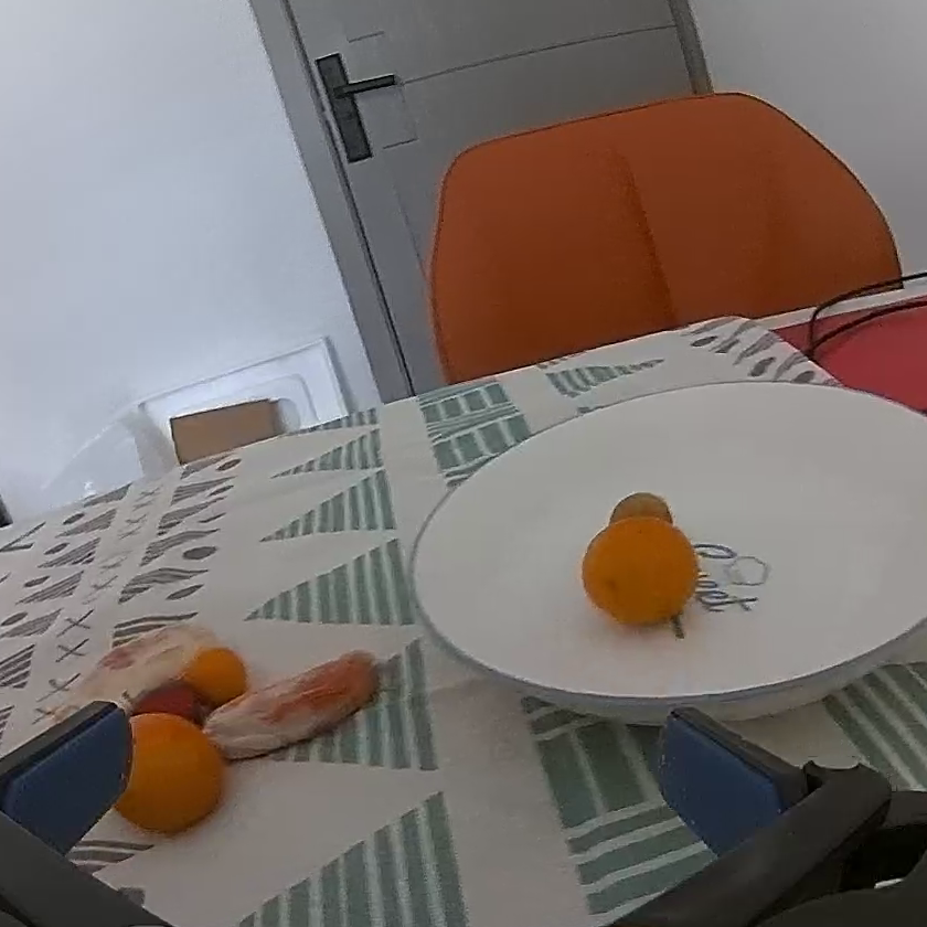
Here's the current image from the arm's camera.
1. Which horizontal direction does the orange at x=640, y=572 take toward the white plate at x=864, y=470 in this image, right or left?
right
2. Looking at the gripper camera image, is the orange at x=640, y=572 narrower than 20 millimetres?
no
